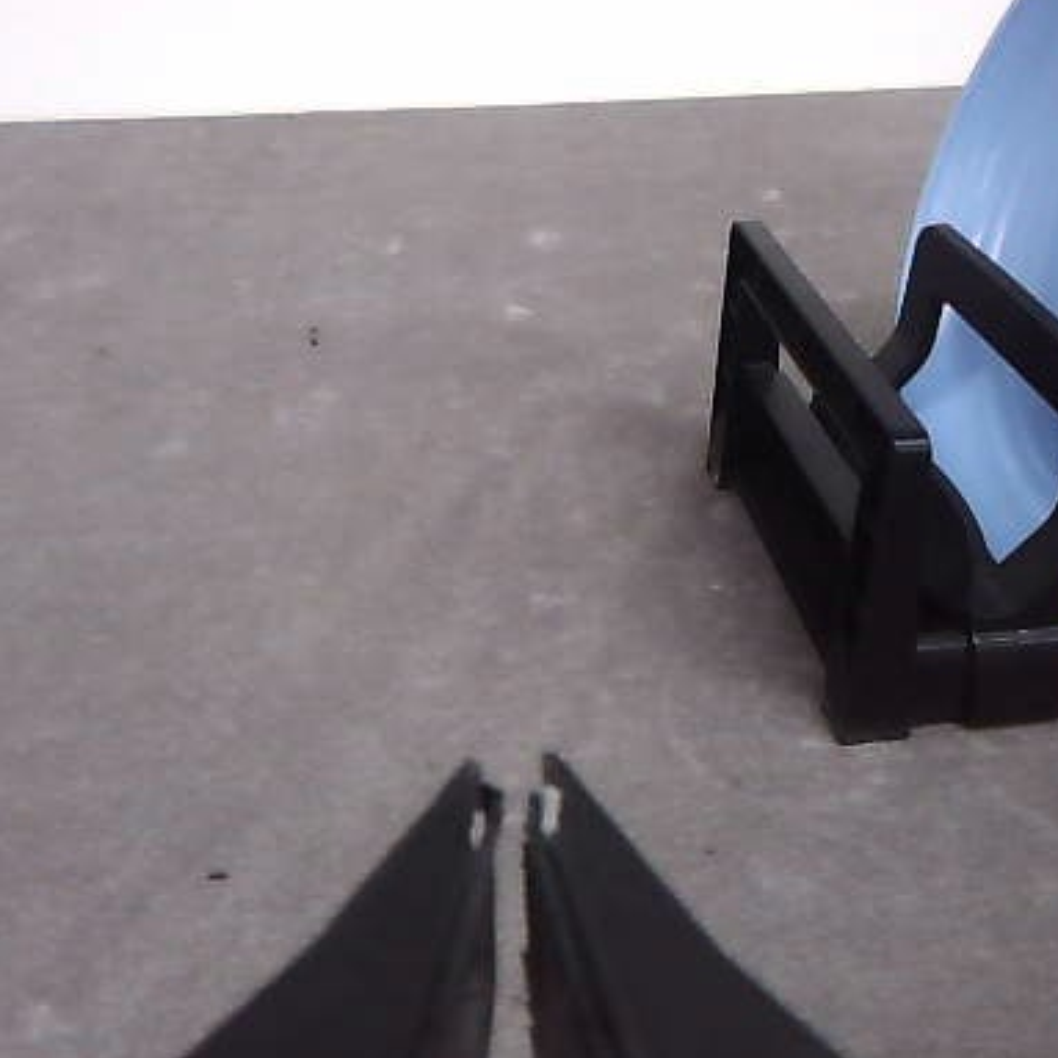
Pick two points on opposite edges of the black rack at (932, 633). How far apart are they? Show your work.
Real span ≈ 10.5 cm
Opposite edges: (1007, 275), (1054, 717)
Span in pixels = √((1054 − 1007)² + (717 − 275)²) = 444 px
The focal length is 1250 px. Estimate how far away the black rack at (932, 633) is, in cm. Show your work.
Distance from the camera = focal length × real span ÷ span in pixels = 1250 × 10.5 ÷ 444 = 29.6 cm
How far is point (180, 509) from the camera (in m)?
0.375
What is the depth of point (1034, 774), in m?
0.278
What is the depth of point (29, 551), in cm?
35.8
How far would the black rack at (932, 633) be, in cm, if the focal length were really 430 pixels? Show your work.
Distance from the camera = focal length × real span ÷ span in pixels = 430 × 10.5 ÷ 444 = 10.2 cm
